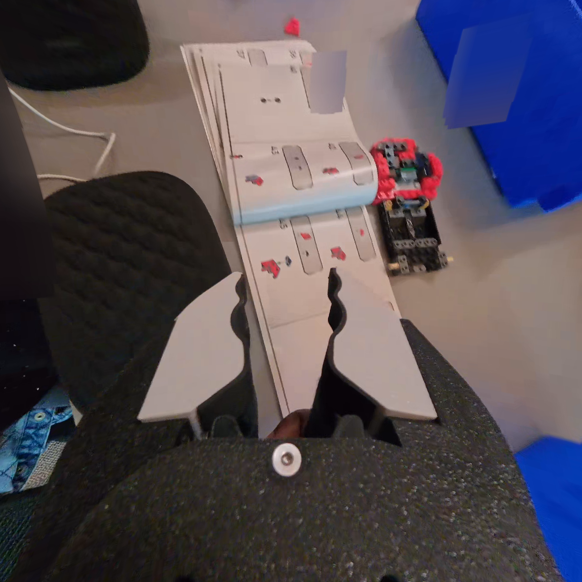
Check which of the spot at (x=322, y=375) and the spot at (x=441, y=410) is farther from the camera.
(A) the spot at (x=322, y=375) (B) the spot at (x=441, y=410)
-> (A) the spot at (x=322, y=375)
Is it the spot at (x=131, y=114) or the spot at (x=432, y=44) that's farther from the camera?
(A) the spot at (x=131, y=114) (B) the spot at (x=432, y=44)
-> (B) the spot at (x=432, y=44)
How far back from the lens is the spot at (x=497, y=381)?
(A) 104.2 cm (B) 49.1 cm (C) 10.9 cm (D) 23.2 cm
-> (D) 23.2 cm
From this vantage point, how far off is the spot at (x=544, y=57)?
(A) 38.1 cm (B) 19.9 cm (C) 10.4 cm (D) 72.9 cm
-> (B) 19.9 cm
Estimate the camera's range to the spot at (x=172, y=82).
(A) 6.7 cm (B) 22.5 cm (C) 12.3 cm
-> (B) 22.5 cm
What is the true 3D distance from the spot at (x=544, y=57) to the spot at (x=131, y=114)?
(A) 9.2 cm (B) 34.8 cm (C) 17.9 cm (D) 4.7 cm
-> (B) 34.8 cm
